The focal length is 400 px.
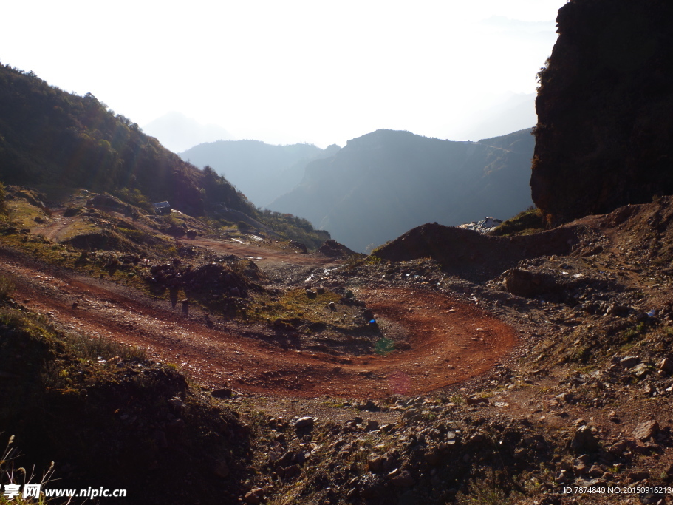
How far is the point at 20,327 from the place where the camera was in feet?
16.5

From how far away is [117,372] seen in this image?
5.02m

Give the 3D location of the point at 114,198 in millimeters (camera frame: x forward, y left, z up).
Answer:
(37904, 20876, 5063)

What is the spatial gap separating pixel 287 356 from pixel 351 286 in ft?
27.2

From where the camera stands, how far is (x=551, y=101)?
23.4m

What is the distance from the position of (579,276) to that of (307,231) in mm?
57254

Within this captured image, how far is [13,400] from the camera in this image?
14.2ft

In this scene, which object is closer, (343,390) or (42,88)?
(343,390)

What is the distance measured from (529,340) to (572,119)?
17.9 metres

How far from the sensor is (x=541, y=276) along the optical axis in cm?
1324

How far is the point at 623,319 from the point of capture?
7902 mm

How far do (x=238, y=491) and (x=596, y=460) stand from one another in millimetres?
3906

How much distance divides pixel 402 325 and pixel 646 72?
1949cm

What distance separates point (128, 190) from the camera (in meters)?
47.2

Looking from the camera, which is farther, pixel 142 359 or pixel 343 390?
pixel 343 390

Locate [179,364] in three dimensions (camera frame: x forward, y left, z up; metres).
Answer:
(8.34, 3.27, -2.34)

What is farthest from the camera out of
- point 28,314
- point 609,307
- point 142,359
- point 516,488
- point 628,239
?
point 628,239

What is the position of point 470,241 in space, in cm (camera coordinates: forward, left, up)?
(1879, -647, 53)

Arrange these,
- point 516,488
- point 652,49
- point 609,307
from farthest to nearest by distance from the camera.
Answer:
point 652,49 → point 609,307 → point 516,488

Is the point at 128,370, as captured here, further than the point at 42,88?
No

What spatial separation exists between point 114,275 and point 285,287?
7.27 metres

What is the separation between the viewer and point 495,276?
16.4 meters

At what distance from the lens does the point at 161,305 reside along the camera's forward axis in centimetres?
1171
